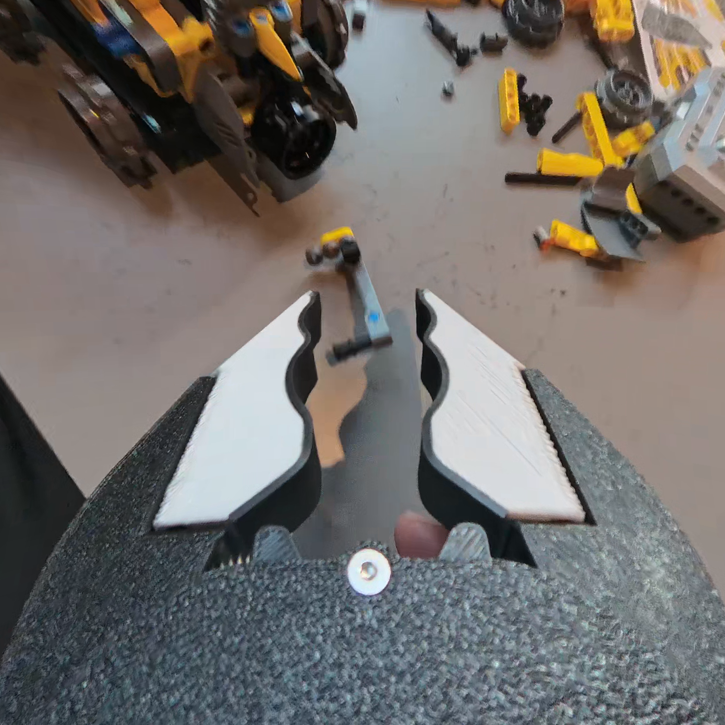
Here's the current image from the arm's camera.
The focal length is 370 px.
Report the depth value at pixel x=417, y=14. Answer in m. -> Looks like 0.213 meters.
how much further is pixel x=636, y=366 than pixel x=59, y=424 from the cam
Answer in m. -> It's 0.047 meters deeper.
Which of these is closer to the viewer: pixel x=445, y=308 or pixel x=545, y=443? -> Pixel x=545, y=443 sits closer.
